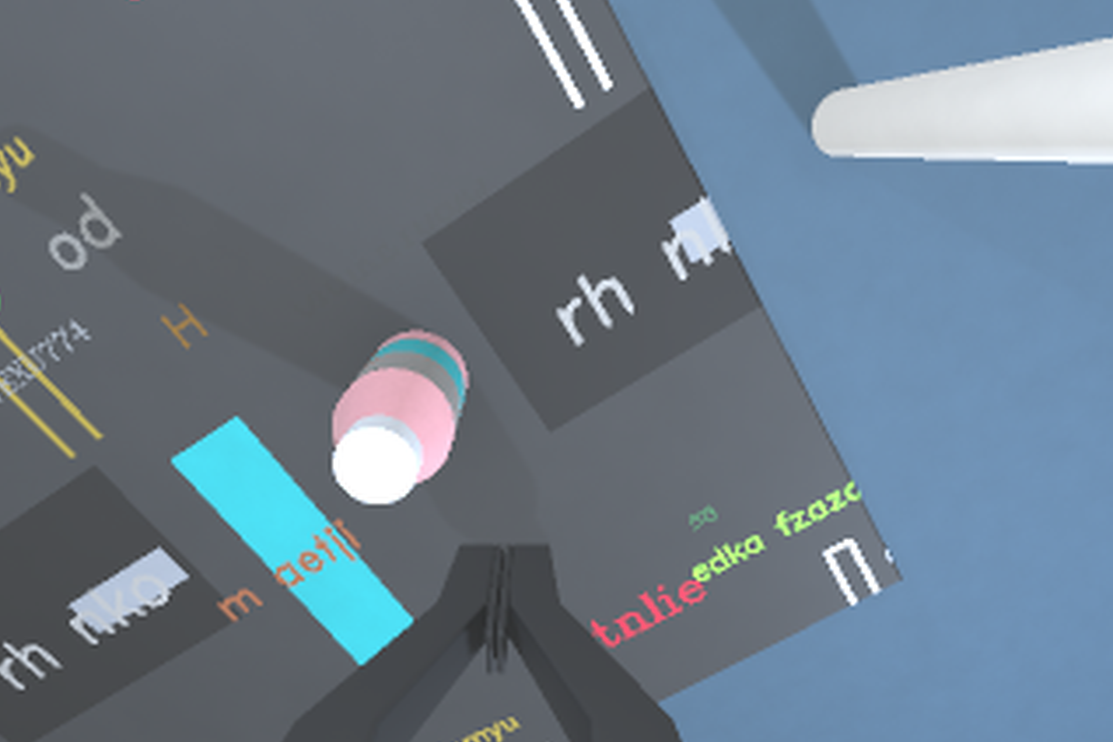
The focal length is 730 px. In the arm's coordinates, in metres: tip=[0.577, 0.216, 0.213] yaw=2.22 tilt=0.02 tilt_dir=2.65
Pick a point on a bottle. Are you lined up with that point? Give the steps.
Bottle: pixel (397, 418)
Spot straight below the gripper: (519, 346)
Offset right in the picture ~ -0.044 m
Offset up in the picture ~ -0.003 m
Picture right, in the arm's axes = (cos(yaw), sin(yaw)) = (cos(2.22), sin(2.22)) = (-0.605, 0.797)
Picture up, in the arm's axes = (-sin(yaw), cos(yaw)) = (-0.797, -0.605)
Move = offset right * picture right + offset up * picture up = -0.044 * (-0.605, 0.797) + (-0.003) * (-0.797, -0.605) = (0.029, -0.033) m
New position = tip + move = (0.577, 0.216) + (0.029, -0.033) = (0.606, 0.183) m
Distance to move = sqrt(0.029**2 + (-0.033)**2) = 0.044 m
Lined up (within 0.02 m)? 0.044 >= 0.02, so no
